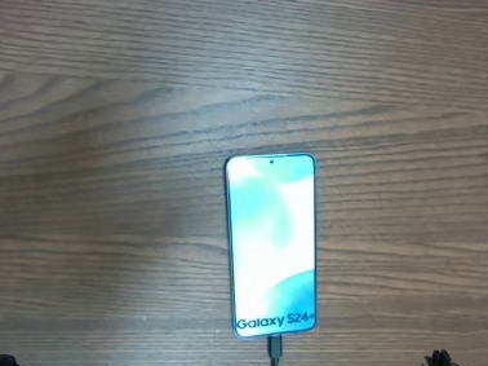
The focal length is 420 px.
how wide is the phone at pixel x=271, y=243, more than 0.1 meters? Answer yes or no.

no

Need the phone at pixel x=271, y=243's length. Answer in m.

0.156 meters

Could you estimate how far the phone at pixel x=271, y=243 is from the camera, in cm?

35.6 centimeters

